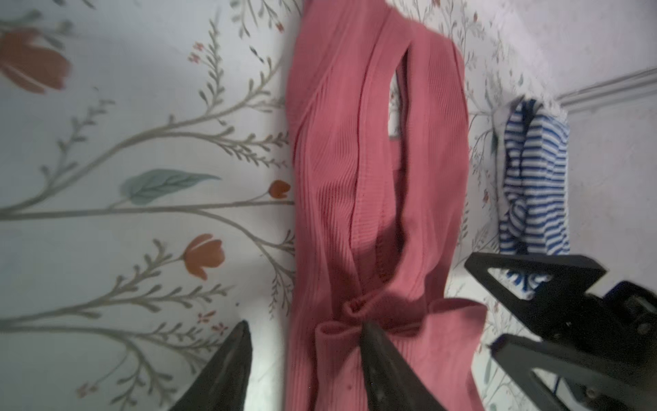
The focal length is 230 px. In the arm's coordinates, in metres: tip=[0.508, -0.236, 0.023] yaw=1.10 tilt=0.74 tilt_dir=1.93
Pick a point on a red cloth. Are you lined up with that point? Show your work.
Red cloth: pixel (379, 196)
Spot straight below the gripper: (309, 336)
Gap right in the image ≈ 0.049 m
Gap up in the image ≈ 0.056 m
Image right, in the arm's axes = (cos(yaw), sin(yaw)) = (cos(1.10), sin(1.10)) = (0.454, 0.891)
Image up, in the arm's axes = (-sin(yaw), cos(yaw)) = (-0.891, 0.454)
Move = gap right × image right + gap up × image up = 0.049 × (0.454, 0.891) + 0.056 × (-0.891, 0.454) = (-0.028, 0.069) m
New position = tip + move = (0.508, -0.236) + (-0.028, 0.069) = (0.480, -0.167) m
Length of the move = √((-0.028)² + 0.069²) = 0.074 m
Lined up (within 0.02 m)? 0.074 ≥ 0.02, so no
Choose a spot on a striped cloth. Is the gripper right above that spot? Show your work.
Striped cloth: pixel (535, 220)
Spot straight below the gripper: (309, 336)
Gap right in the image ≈ 0.277 m
Gap up in the image ≈ 0.042 m
Image right, in the arm's axes = (cos(yaw), sin(yaw)) = (cos(1.10), sin(1.10)) = (0.454, 0.891)
Image up, in the arm's axes = (-sin(yaw), cos(yaw)) = (-0.891, 0.454)
Move = gap right × image right + gap up × image up = 0.277 × (0.454, 0.891) + 0.042 × (-0.891, 0.454) = (0.088, 0.266) m
New position = tip + move = (0.508, -0.236) + (0.088, 0.266) = (0.596, 0.030) m
Length of the move = √(0.088² + 0.266²) = 0.280 m
Lined up (within 0.02 m)? 0.280 ≥ 0.02, so no
